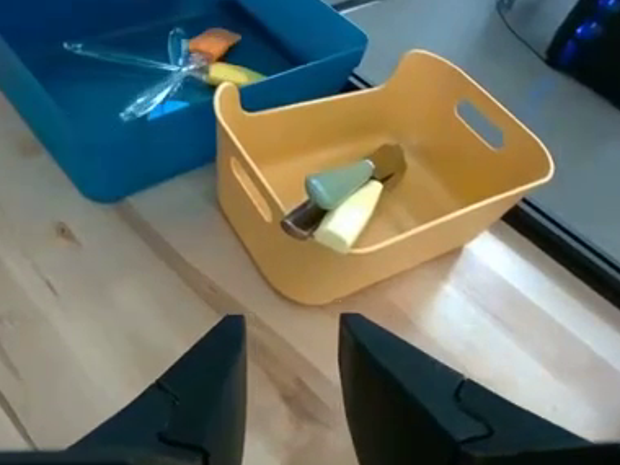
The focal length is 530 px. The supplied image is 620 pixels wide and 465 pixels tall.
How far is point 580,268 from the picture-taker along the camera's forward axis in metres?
0.417

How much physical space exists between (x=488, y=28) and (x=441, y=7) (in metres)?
0.243

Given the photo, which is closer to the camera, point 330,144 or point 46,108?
point 46,108

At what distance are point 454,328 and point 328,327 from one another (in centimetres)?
8.7

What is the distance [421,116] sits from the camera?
433 millimetres

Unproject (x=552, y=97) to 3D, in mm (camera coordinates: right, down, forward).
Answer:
(1018, -573, 2391)

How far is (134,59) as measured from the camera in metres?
0.432

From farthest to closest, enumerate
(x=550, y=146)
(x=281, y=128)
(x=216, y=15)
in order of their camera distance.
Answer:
(x=550, y=146), (x=216, y=15), (x=281, y=128)

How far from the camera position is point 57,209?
326mm

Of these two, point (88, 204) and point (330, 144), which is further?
point (330, 144)

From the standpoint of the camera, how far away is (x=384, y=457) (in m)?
0.081

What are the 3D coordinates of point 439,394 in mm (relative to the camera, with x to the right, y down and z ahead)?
(17, 21, 72)

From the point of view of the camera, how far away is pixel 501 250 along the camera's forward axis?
416 millimetres

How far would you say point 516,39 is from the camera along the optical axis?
2.635 m

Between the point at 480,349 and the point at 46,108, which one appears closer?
the point at 46,108

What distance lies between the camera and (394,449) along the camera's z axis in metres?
0.077

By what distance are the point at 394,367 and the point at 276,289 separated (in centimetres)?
25.2

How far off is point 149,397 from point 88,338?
23.5 cm

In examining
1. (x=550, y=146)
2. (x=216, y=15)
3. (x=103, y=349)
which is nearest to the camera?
(x=103, y=349)

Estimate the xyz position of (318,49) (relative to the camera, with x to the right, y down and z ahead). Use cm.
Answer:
(0.6, -15.7, 46.7)

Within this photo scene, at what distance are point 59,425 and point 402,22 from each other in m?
2.492

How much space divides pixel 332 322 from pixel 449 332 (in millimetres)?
80

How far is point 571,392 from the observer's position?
35.0cm
